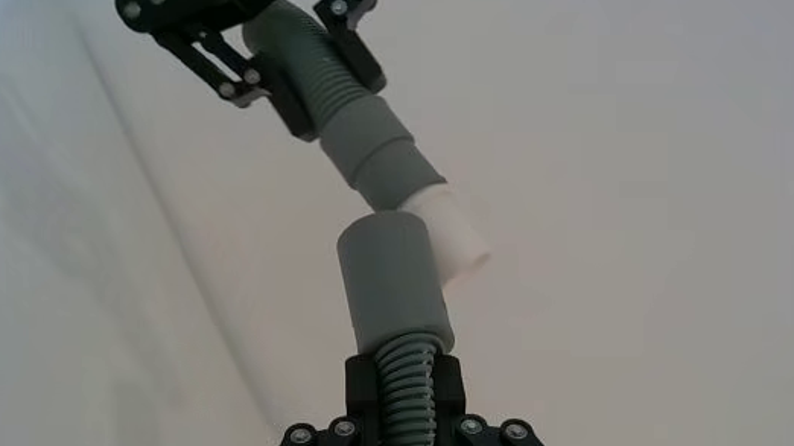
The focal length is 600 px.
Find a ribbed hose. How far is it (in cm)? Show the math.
Pixel: (403, 363)
Edge pixels: (382, 415), (434, 415)
Size in pixels = 434 − 382 = 52 px
Physical size ≈ 1.4 cm
Distance = focal length × physical size ÷ size in pixels = 600 × 1.4 ÷ 52 = 16.2 cm
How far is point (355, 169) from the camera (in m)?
0.188
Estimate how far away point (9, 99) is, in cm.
41.1
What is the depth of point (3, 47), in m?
0.444
